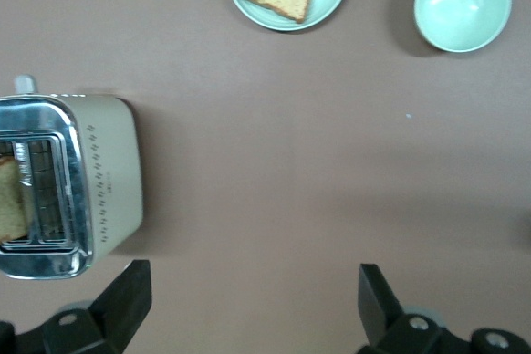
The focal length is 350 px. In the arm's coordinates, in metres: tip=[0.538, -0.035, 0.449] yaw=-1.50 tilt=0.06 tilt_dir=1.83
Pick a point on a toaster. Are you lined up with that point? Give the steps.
Toaster: at (72, 145)
Spot straight below the gripper: (288, 158)
Error right in the image ~ -0.274 m
Error up in the image ~ 0.042 m
Image right, in the arm's axes = (cos(yaw), sin(yaw)) = (cos(-1.50), sin(-1.50)) = (0.071, -0.997)
Image up, in the arm's axes = (-sin(yaw), cos(yaw)) = (0.997, 0.071)
Move = error right * image right + error up * image up = -0.274 * (0.071, -0.997) + 0.042 * (0.997, 0.071) = (0.022, 0.276) m
Goal = tip + move = (0.538, -0.035) + (0.022, 0.276) = (0.560, 0.241) m
Distance to move = sqrt(0.022**2 + 0.276**2) = 0.277 m
Lined up (within 0.02 m)? 0.277 >= 0.02, so no
